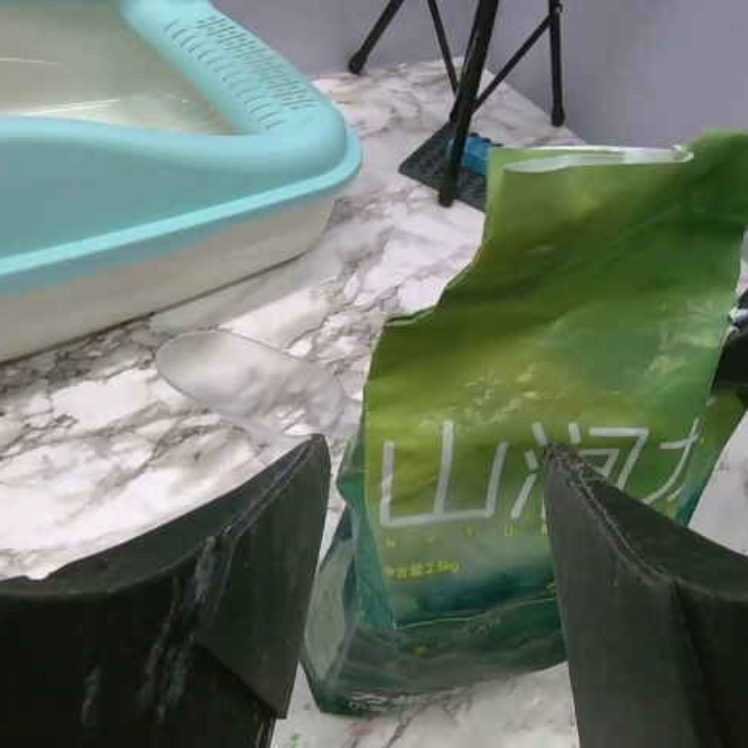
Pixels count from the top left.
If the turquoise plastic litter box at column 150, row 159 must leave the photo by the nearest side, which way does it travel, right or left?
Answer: left
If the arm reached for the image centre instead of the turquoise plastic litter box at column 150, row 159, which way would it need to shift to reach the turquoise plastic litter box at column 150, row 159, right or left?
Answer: left
